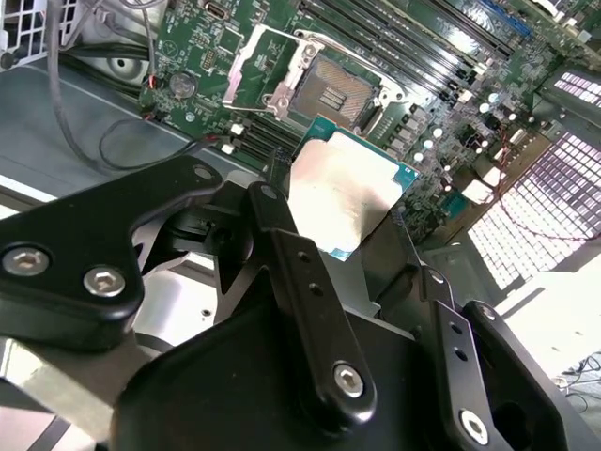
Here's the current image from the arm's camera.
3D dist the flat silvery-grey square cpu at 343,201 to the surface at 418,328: 63 mm
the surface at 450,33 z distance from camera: 278 mm
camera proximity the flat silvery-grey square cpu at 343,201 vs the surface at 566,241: The flat silvery-grey square cpu at 343,201
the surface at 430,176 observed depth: 349 mm
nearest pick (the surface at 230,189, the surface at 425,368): The surface at 425,368
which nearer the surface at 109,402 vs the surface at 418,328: The surface at 109,402
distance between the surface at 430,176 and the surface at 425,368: 292 mm
